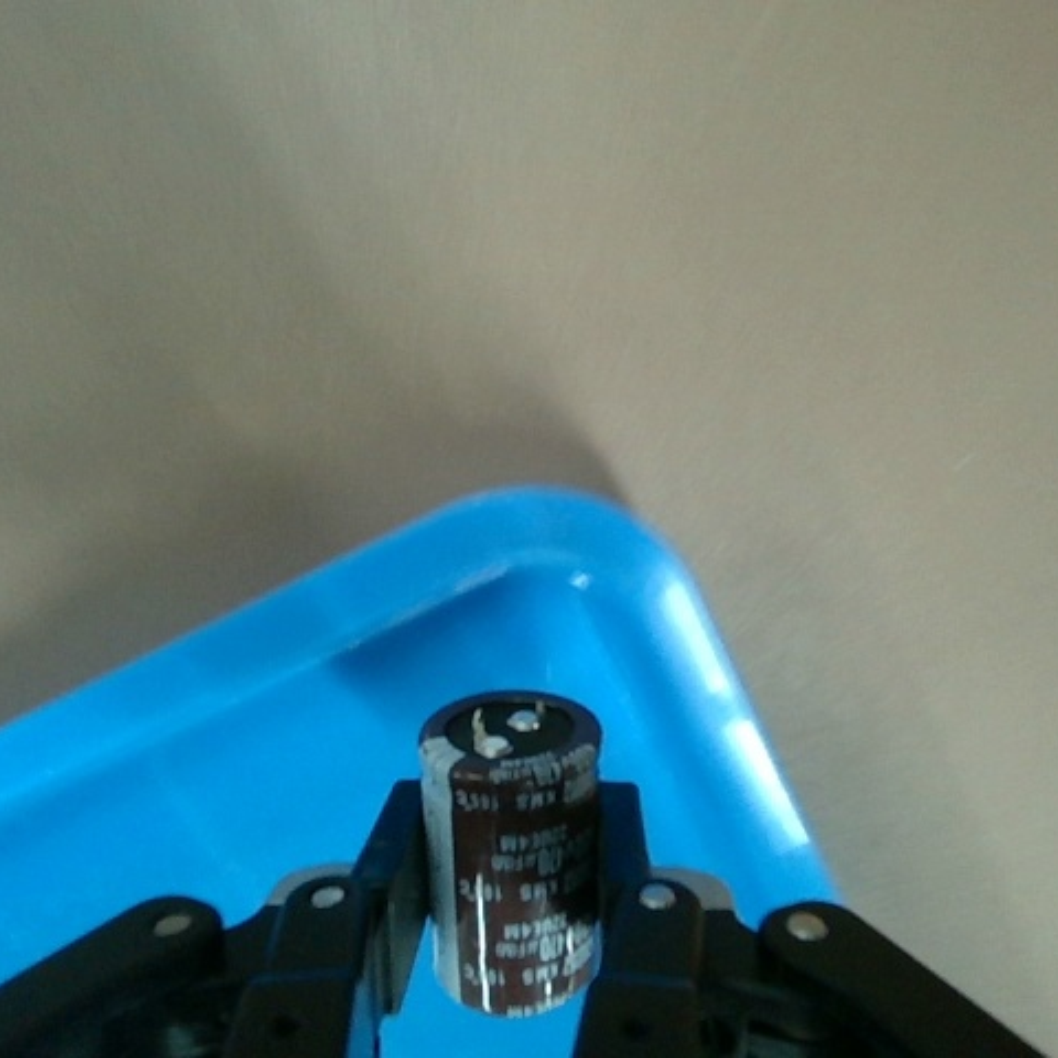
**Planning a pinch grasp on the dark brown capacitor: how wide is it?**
0.027 m

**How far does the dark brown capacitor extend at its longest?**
0.051 m

